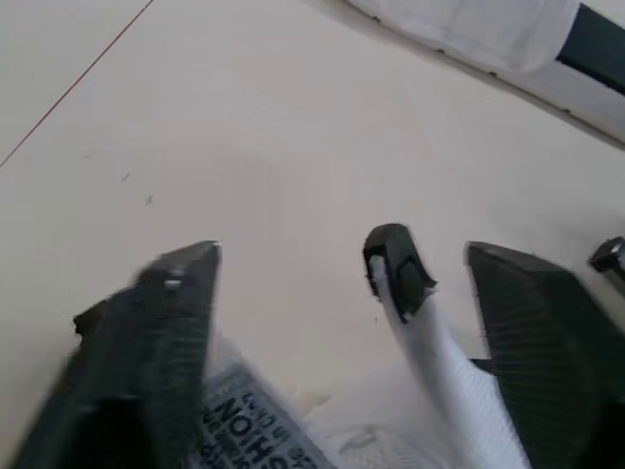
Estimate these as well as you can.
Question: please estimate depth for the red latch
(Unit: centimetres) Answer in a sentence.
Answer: I can't spot any red latch.

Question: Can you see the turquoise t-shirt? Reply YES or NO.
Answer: NO

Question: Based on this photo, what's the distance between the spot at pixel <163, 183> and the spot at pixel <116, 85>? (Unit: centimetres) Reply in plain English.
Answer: Straight-line distance, the spot at pixel <163, 183> to the spot at pixel <116, 85>: 5.0cm.

